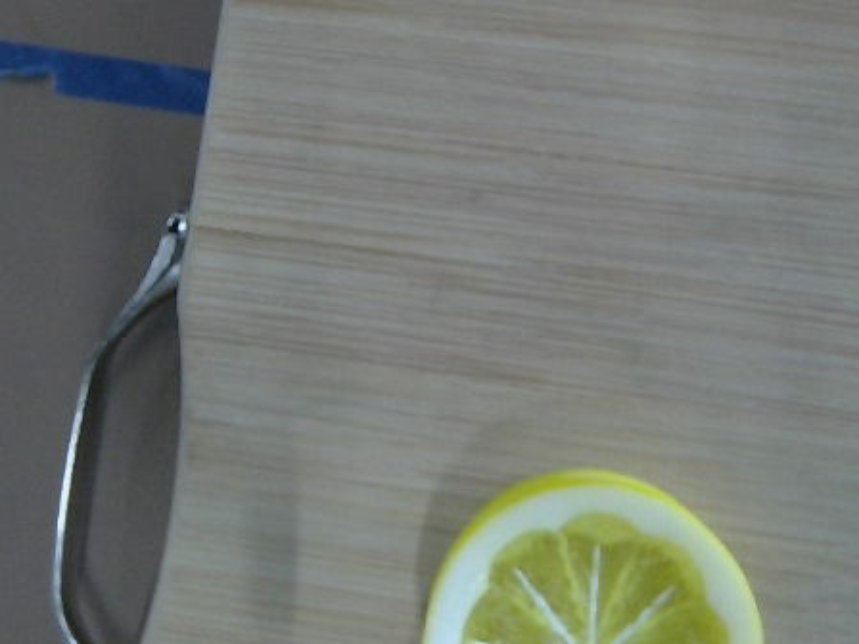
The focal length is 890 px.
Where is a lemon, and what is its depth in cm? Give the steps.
Pixel: (583, 583)
Edge pixels: (436, 579), (744, 579)
Apparent size = 744 - 436 = 308 px
Physical size ≈ 5.6 cm
Distance from the camera = focal length * physical size / apparent size = 890 * 5.6 / 308 = 16.2 cm
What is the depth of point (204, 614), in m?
0.178
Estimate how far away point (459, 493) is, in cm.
17.6
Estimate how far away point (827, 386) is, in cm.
17.3
